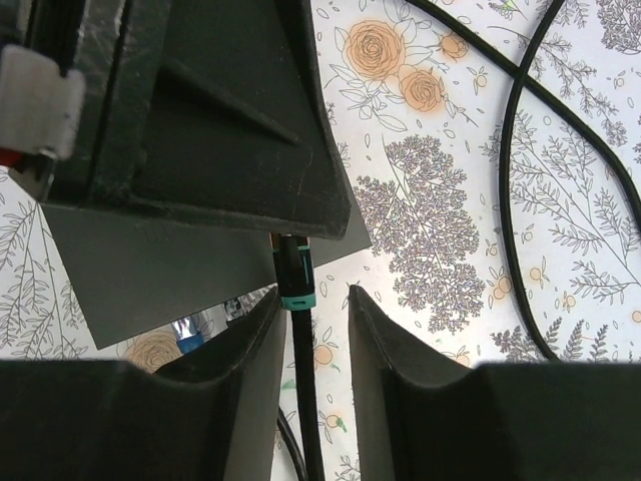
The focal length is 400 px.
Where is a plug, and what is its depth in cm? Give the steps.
Pixel: (297, 274)
Edge pixels: (277, 274), (312, 269)
Span in the image = √((312 − 277)² + (274 − 269)²) = 35 px
Actual span ≈ 1.1 cm
Depth = focal length × actual span / span in the image = 400 × 1.1 / 35 = 12.6 cm
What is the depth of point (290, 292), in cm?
12.2
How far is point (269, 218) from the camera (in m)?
0.09
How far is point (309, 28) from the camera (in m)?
0.09
